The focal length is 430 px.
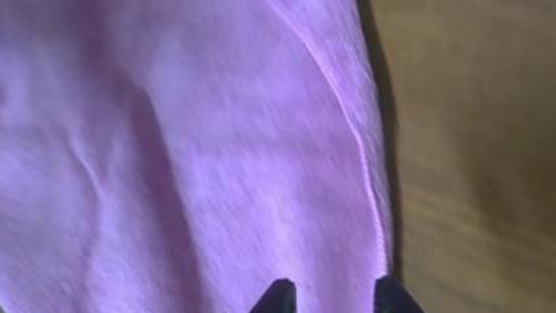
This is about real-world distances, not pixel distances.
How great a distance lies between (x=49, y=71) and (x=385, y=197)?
0.656ft

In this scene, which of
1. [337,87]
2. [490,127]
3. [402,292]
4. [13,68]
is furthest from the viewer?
[13,68]

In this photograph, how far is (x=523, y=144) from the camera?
180 millimetres

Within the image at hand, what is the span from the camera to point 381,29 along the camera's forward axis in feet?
0.681

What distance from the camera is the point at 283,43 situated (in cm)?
22.0

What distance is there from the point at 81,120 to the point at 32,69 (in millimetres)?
48

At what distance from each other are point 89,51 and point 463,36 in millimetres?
201

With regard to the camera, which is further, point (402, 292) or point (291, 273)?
point (291, 273)

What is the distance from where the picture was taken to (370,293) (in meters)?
0.185

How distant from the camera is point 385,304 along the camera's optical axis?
0.260 ft

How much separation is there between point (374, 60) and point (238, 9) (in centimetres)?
7.8

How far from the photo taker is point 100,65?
0.250 meters

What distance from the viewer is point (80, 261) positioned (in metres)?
0.231

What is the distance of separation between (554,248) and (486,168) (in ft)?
0.142

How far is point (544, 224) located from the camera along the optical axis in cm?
17.2

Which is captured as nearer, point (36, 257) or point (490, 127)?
point (490, 127)

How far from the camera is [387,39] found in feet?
0.675

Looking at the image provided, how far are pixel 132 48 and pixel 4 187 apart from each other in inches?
4.02

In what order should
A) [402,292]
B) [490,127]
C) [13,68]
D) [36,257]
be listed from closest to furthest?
[402,292] < [490,127] < [36,257] < [13,68]

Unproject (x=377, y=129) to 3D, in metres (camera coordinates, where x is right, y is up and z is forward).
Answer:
(0.047, 0.012, 0.199)

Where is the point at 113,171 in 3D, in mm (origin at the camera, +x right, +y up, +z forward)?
(-83, -7, 234)

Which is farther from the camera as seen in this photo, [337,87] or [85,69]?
[85,69]

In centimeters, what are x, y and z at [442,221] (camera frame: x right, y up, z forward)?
(7.3, -2.9, 18.4)
